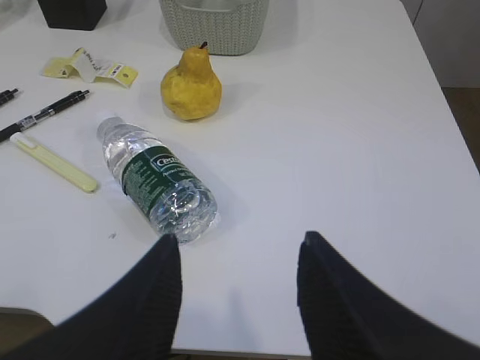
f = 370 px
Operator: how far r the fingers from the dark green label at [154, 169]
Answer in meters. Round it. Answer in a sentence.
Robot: Measured from the fingertips, the dark green label at [154, 169] is 0.23 m away.
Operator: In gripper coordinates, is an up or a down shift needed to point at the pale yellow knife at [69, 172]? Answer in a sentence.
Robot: In the tool frame, pointing straight at the pale yellow knife at [69, 172] requires the gripper to move down.
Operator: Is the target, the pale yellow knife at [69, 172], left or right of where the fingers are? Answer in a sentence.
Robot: In this image, the pale yellow knife at [69, 172] sits on the gripper's left.
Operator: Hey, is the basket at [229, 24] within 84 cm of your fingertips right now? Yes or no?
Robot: yes
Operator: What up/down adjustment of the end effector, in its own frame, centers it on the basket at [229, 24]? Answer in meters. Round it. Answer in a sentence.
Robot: The up/down move of the end effector in its own frame that lines it up with the basket at [229, 24] is 0.04 m up.
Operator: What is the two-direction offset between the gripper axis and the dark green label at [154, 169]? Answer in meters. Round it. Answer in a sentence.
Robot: To center the dark green label at [154, 169] on the tool axis, the gripper moves 0.07 m left and 0.07 m down.
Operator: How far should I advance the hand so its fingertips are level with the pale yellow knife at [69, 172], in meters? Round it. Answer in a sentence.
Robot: Measured along the approach axis, the fingertips are short of the pale yellow knife at [69, 172] by 0.27 m.
